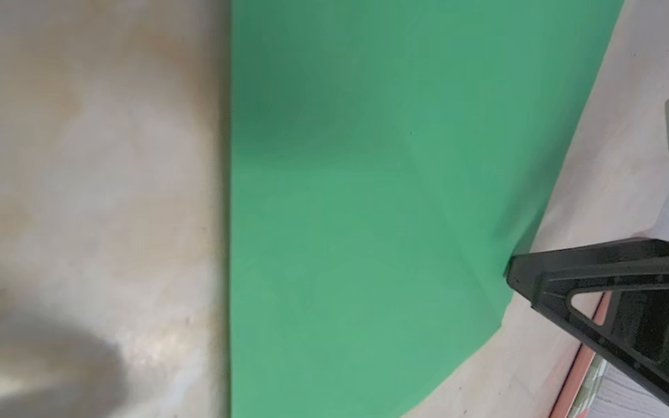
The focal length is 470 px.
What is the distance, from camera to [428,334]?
0.205m

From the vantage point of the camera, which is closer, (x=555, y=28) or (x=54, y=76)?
(x=54, y=76)

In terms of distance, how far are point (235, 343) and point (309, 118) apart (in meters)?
0.054

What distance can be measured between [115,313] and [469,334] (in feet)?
0.647

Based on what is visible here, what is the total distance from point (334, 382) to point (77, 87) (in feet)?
0.402

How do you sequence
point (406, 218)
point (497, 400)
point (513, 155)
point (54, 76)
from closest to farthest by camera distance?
point (54, 76) < point (406, 218) < point (513, 155) < point (497, 400)

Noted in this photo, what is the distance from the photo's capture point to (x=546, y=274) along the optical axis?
21.9 centimetres

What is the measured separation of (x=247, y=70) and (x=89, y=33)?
3.0 cm

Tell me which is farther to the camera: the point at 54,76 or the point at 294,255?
the point at 294,255

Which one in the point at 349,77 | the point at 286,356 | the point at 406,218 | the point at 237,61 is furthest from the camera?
the point at 406,218

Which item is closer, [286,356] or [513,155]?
[286,356]

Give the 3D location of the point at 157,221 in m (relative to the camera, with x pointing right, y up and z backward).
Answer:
(-0.033, -0.002, -0.086)

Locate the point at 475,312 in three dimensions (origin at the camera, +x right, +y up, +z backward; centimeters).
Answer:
(7.0, -4.8, -24.0)

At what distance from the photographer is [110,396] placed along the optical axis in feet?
0.306

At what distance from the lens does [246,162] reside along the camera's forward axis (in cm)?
9.7

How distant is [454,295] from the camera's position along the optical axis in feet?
0.690

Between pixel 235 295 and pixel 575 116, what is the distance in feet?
0.682

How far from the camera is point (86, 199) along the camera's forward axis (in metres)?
0.074

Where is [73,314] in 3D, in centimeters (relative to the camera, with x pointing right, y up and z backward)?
(-4.5, -1.7, -8.0)

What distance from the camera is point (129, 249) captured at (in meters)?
0.084

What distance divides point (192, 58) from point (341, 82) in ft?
0.131

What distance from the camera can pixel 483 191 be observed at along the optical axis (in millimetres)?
189

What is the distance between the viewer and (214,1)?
7.8 cm
